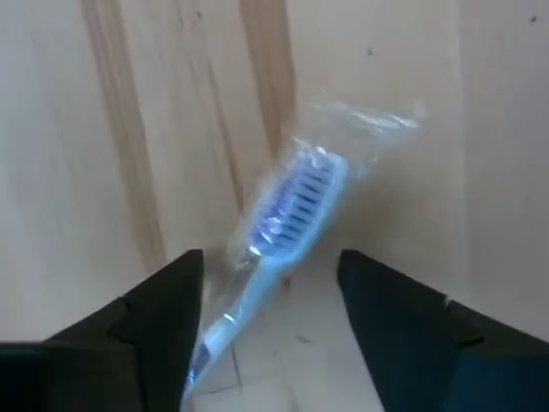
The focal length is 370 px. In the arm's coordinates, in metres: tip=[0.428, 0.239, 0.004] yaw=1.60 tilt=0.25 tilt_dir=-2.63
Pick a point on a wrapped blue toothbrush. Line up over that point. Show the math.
Wrapped blue toothbrush: pixel (280, 245)
Where the gripper would land: (280, 273)
Offset right in the picture ≈ 0.000 m
Offset up in the picture ≈ 0.014 m
Picture right, in the arm's axes = (cos(yaw), sin(yaw)) = (cos(1.60), sin(1.60)) = (-0.029, 1.000)
Picture up, in the arm's axes = (-sin(yaw), cos(yaw)) = (-1.000, -0.029)
Move = offset right × picture right + offset up × picture up = 0.000 × (-0.029, 1.000) + 0.014 × (-1.000, -0.029) = (-0.014, 0.000) m
New position = tip + move = (0.428, 0.239) + (-0.014, 0.000) = (0.414, 0.239) m
Distance to move = √((-0.014)² + 0.000²) = 0.014 m
Already lined up (within 0.02 m)? 0.014 < 0.02, so yes
